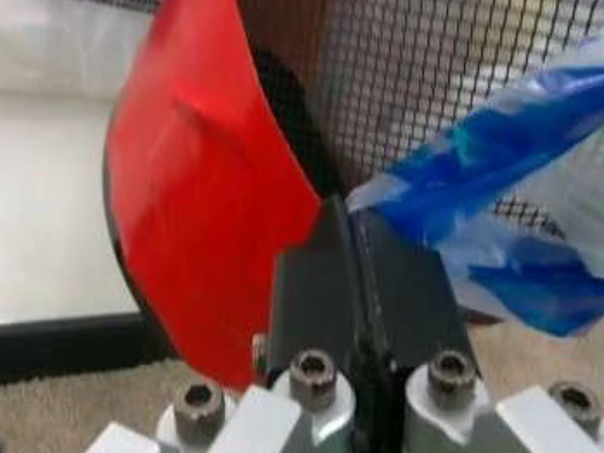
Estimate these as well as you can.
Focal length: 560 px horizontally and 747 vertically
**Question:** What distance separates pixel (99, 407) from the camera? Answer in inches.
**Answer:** 20.7 in.

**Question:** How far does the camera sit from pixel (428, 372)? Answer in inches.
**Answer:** 3.3 in.

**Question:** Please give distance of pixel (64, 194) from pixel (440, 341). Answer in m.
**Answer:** 0.434 m.

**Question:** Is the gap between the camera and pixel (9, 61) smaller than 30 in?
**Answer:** Yes.

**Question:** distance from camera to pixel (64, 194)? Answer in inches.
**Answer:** 18.4 in.

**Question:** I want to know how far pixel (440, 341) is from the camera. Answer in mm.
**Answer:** 95 mm.

